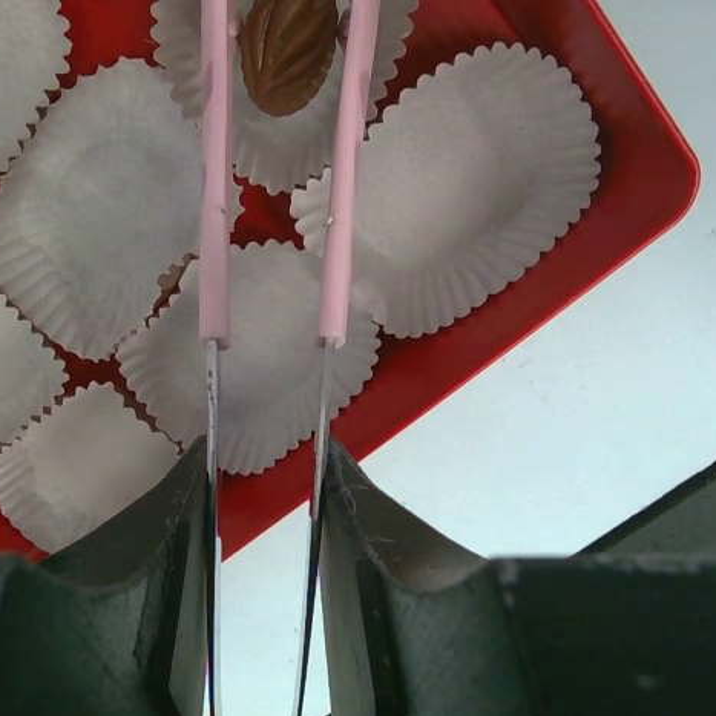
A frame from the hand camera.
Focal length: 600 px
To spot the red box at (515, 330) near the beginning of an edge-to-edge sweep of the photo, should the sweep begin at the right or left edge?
Right
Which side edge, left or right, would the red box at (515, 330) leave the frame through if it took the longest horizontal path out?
Left
